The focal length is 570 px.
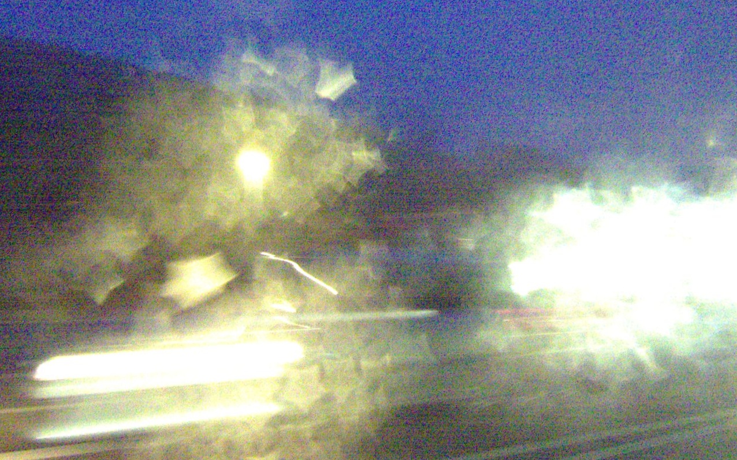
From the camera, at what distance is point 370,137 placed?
1699 inches

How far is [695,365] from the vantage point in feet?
24.2

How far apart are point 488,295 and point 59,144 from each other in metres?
46.8

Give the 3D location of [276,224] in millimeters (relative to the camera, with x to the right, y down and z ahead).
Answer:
(-8153, -439, 50436)

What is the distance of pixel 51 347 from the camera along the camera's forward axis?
7.55 m

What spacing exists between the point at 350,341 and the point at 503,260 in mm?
1824

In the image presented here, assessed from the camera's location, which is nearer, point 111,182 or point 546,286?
point 546,286

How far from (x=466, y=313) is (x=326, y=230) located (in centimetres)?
2887

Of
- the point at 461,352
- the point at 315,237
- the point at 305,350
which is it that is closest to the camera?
the point at 305,350

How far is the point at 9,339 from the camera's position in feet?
26.2

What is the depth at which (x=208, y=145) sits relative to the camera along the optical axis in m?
36.8

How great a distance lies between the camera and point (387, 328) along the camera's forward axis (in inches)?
183

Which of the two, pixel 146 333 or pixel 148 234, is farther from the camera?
pixel 148 234

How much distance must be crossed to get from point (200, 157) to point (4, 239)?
712 inches

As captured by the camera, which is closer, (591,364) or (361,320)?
(361,320)

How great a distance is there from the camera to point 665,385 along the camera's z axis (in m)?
6.31

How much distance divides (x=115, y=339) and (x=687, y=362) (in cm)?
804

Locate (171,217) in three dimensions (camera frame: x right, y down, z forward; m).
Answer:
(-12.76, -0.79, 36.64)

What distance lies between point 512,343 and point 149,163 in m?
35.1

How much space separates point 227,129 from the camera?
37284mm

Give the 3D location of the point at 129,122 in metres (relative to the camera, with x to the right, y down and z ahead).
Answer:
(-14.93, -6.41, 35.49)

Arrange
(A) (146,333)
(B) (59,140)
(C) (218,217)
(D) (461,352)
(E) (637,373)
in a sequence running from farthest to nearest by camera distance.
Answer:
(B) (59,140) > (C) (218,217) > (A) (146,333) > (E) (637,373) > (D) (461,352)

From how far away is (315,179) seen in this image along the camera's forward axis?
43126mm
